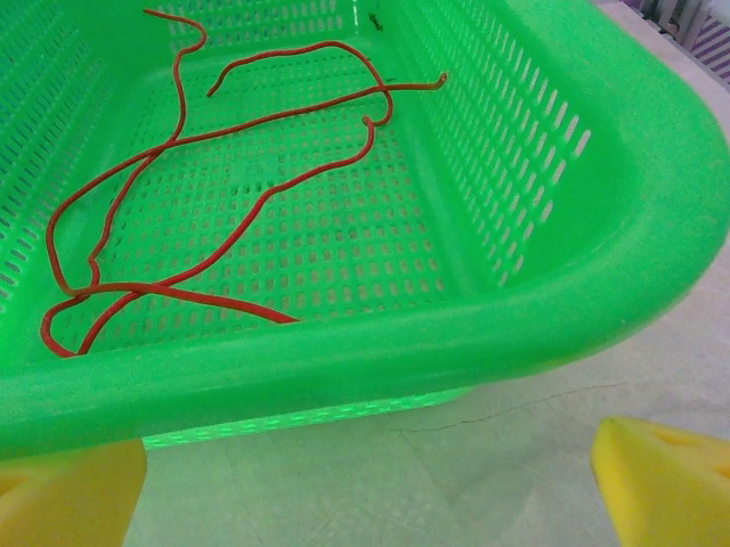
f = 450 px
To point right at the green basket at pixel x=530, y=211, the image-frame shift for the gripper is up.
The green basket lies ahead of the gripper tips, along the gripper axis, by 7cm.
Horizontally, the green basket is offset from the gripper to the right.
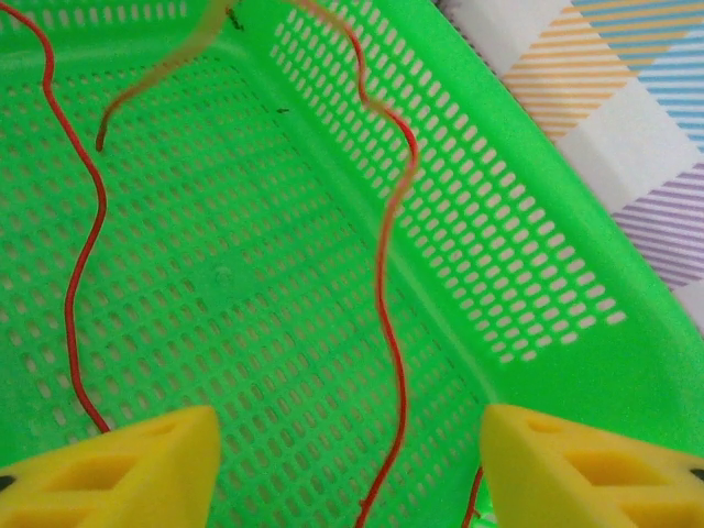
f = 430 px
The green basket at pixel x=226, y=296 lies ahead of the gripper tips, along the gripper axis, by 11cm.
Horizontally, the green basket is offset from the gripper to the left.
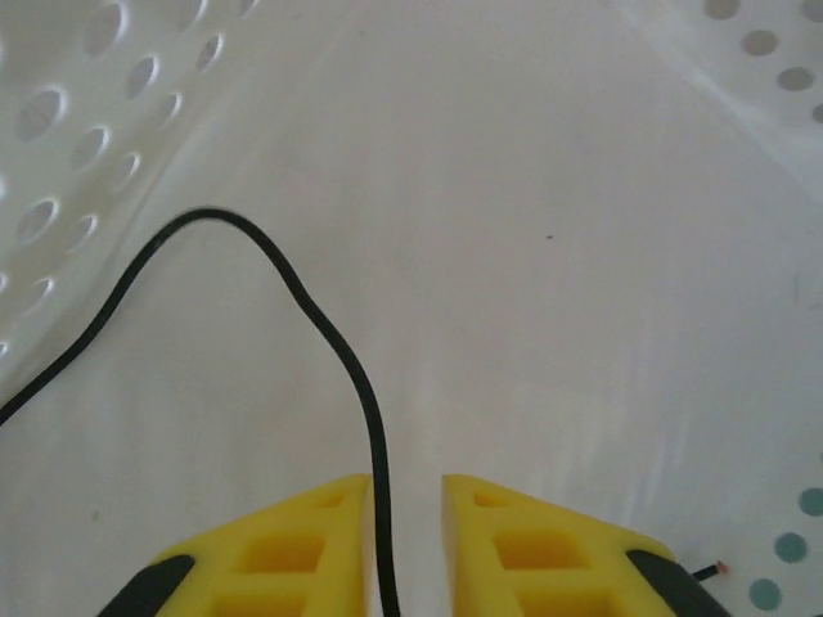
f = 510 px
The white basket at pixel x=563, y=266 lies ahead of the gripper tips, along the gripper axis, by 6cm.
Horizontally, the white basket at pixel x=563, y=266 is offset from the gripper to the right.
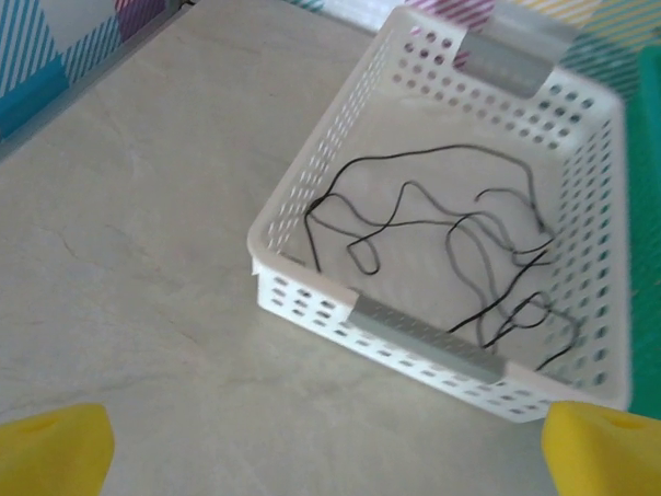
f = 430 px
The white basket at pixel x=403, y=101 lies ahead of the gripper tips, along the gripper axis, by 38cm.
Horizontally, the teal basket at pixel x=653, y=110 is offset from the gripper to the right.
